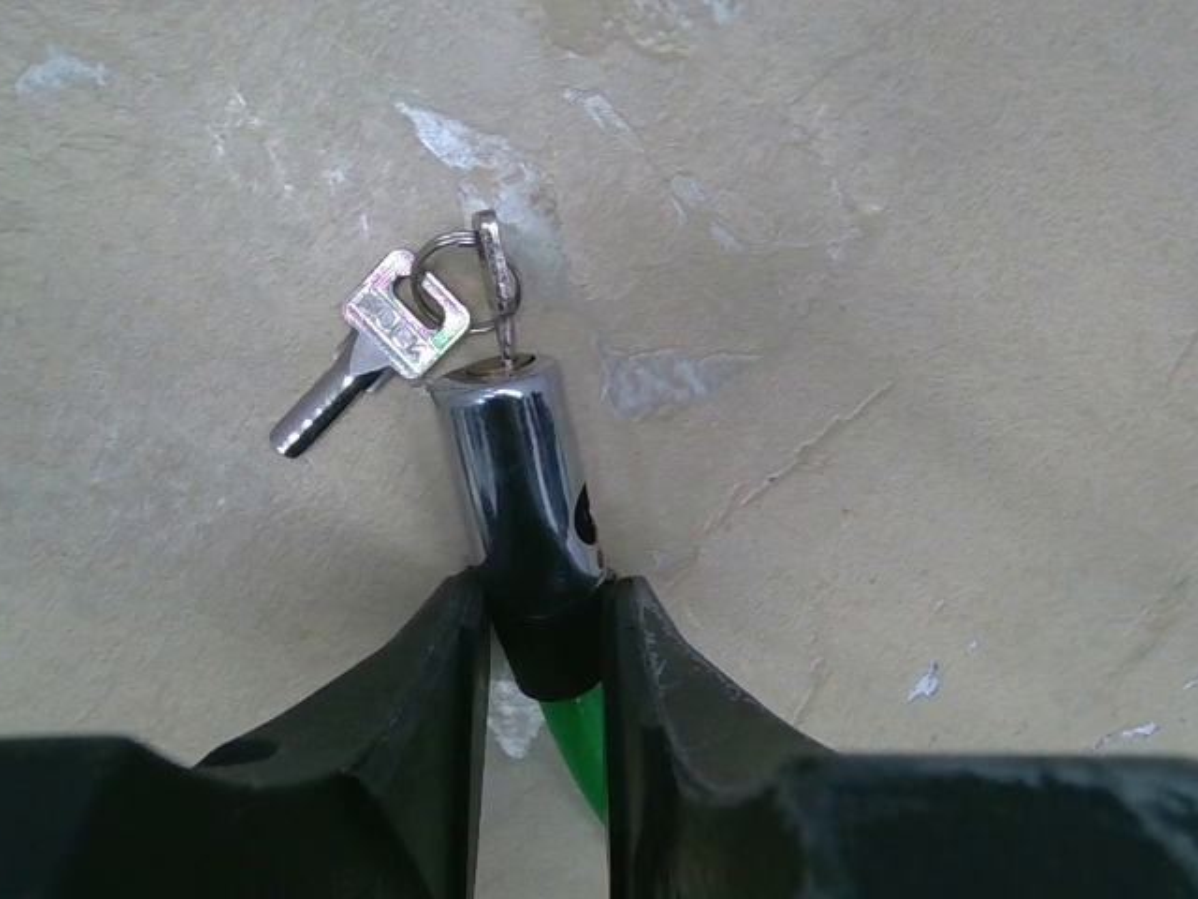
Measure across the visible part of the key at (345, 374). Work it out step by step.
Real size ≈ 4.1 cm
Opposite edges: (274, 446), (439, 281)
Size in pixels = √((439 − 274)² + (446 − 281)²) = 233 px
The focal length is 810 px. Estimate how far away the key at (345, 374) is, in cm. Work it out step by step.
Depth = focal length × real size ÷ size in pixels = 810 × 4.1 ÷ 233 = 14.3 cm
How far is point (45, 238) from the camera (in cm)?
12.9
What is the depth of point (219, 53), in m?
0.126
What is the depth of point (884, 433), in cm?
15.4
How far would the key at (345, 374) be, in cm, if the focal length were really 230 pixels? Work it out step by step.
Depth = focal length × real size ÷ size in pixels = 230 × 4.1 ÷ 233 = 4.0 cm
